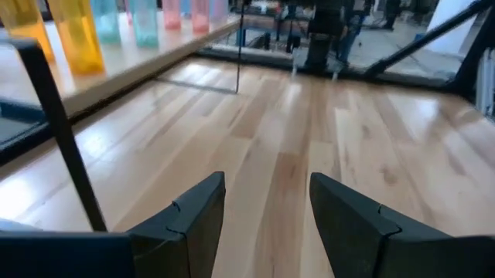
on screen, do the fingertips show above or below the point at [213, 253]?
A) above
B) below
A) above
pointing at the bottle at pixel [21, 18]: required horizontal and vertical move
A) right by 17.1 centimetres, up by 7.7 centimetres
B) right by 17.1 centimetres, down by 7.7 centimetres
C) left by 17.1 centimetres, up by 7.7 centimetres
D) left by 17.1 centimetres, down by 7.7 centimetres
C) left by 17.1 centimetres, up by 7.7 centimetres
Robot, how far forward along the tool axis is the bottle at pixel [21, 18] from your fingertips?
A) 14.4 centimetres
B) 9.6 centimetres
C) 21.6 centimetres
B) 9.6 centimetres
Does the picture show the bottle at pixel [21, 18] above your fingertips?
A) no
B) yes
B) yes
